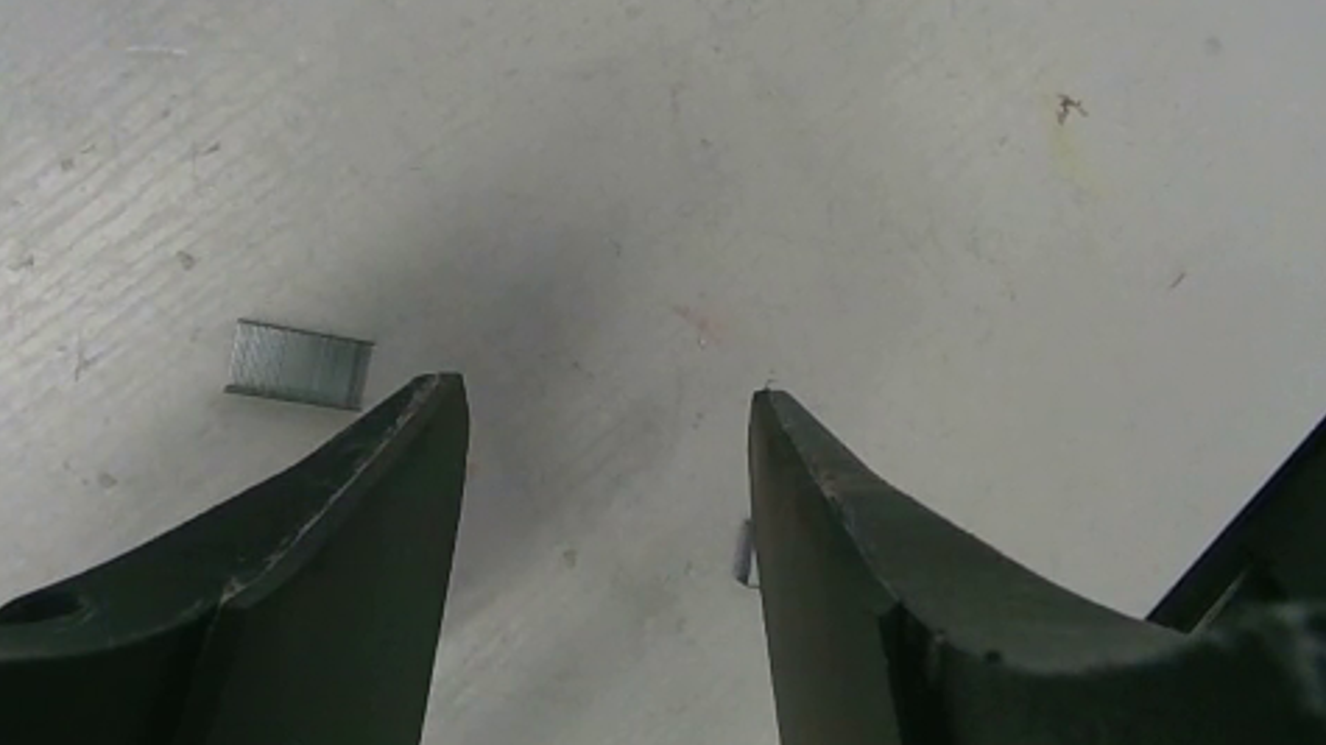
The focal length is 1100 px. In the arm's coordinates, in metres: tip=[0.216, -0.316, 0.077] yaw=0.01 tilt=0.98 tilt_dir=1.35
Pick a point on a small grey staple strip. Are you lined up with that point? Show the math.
Small grey staple strip: at (283, 364)
Spot straight below the gripper: (508, 393)
Offset right in the picture ≈ -0.041 m
Offset up in the picture ≈ 0.005 m
Picture right, in the arm's axes = (cos(yaw), sin(yaw)) = (cos(0.01), sin(0.01)) = (1.000, 0.010)
Picture up, in the arm's axes = (-sin(yaw), cos(yaw)) = (-0.010, 1.000)
Move = offset right × picture right + offset up × picture up = -0.041 × (1.000, 0.010) + 0.005 × (-0.010, 1.000) = (-0.041, 0.005) m
New position = tip + move = (0.216, -0.316) + (-0.041, 0.005) = (0.175, -0.311) m
Distance to move = √((-0.041)² + 0.005²) = 0.041 m
Lined up (within 0.02 m)? 0.041 ≥ 0.02, so no
